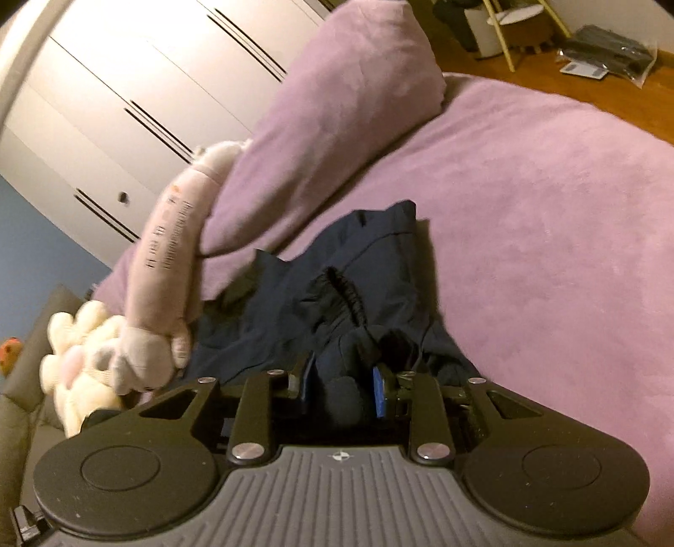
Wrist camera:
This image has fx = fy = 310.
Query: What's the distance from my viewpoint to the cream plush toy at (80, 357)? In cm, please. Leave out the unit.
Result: 72.0
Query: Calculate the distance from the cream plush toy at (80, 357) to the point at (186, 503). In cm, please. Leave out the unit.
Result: 106.5
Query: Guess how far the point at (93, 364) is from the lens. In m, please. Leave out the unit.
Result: 0.545
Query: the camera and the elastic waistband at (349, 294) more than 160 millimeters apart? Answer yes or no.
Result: Yes
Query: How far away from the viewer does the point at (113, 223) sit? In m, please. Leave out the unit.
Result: 1.922
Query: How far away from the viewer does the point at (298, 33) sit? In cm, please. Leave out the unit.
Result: 143.5
